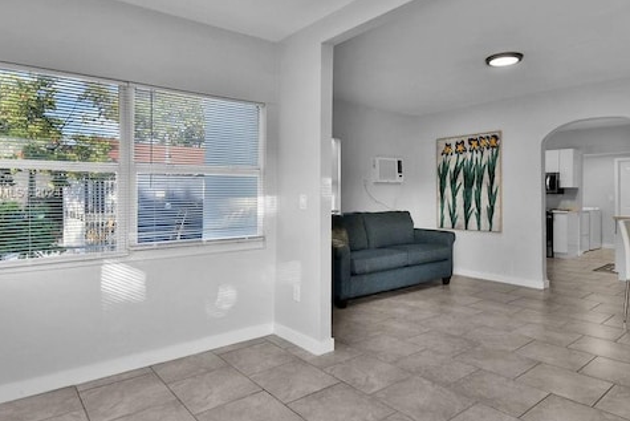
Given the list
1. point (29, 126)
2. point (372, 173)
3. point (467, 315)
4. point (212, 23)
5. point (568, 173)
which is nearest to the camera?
point (29, 126)

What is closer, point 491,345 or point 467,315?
point 491,345

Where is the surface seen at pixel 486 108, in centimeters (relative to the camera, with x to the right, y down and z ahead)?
(241, -145, 589)

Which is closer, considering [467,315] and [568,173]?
[467,315]

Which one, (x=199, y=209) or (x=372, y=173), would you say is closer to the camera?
(x=199, y=209)

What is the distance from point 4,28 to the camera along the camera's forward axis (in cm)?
245

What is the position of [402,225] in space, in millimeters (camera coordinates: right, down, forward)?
(1217, 196, 5879)

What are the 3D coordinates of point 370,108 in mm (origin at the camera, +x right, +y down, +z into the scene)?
(825, -1525, 6200)

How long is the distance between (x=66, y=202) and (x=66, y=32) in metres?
1.09

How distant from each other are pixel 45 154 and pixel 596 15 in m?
3.89

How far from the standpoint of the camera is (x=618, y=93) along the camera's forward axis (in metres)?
4.65

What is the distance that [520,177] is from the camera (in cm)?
559

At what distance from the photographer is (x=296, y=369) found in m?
2.96

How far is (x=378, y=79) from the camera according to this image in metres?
4.71

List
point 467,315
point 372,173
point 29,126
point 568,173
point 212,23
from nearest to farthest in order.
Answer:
1. point 29,126
2. point 212,23
3. point 467,315
4. point 372,173
5. point 568,173

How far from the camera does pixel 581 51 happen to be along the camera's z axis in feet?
12.3

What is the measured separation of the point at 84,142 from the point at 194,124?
79 cm

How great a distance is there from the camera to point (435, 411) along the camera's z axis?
7.97 ft

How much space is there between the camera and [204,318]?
3.31 metres

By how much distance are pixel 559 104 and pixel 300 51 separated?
359 cm

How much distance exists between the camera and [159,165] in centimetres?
305

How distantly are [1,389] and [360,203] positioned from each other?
459cm

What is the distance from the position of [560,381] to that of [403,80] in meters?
3.30
